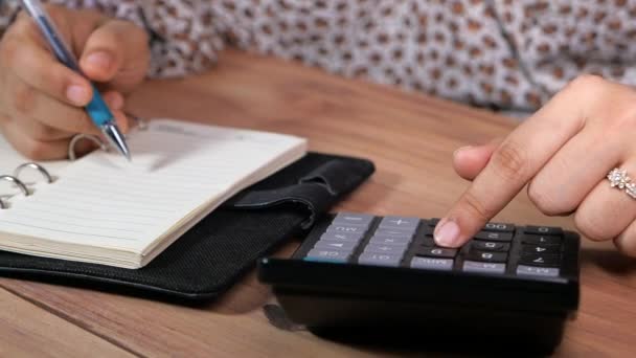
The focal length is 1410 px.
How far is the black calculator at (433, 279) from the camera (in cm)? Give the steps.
Edge pixels: (259, 269), (579, 291)
True span ≈ 12.1 cm
Span in pixels = sqrt((579 - 259)^2 + (291 - 269)^2) = 321 px
Distance from the camera = focal length * true span / span in pixels = 1410 * 12.1 / 321 = 53.1 cm
